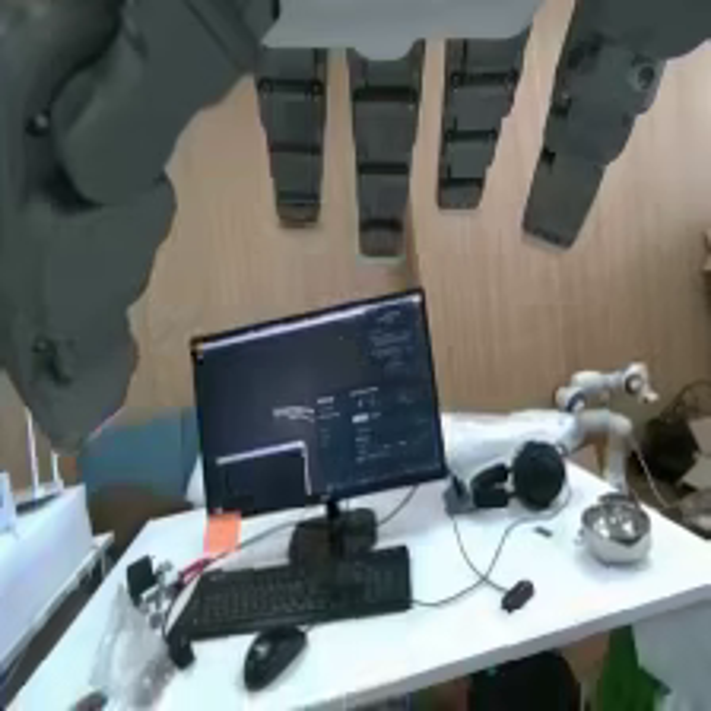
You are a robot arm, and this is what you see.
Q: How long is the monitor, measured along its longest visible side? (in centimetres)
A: 53.0 cm
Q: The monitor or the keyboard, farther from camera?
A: the monitor
